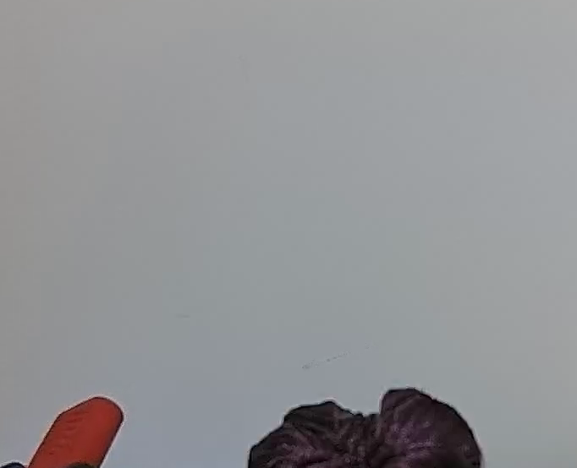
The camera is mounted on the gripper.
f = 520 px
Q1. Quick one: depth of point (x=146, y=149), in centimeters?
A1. 48.6 cm

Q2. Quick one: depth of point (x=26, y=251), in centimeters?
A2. 55.4 cm

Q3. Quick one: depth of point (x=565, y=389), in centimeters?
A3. 34.6 cm

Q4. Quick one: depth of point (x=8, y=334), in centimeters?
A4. 57.1 cm

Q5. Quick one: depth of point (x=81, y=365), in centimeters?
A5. 52.3 cm

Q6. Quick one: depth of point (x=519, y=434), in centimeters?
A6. 35.9 cm

